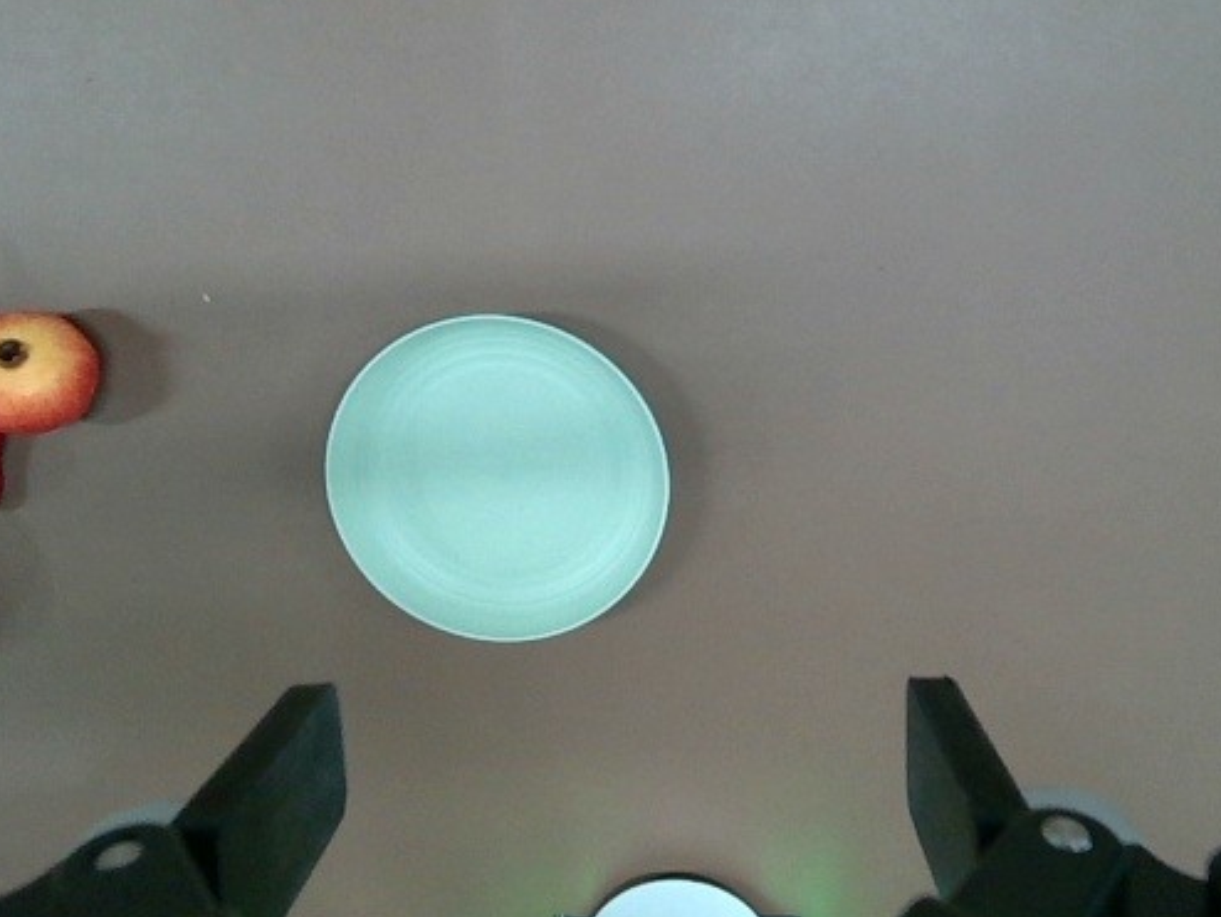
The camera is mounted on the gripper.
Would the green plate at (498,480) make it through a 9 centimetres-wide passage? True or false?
False.
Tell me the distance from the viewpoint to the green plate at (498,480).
It's 63.9 centimetres away.
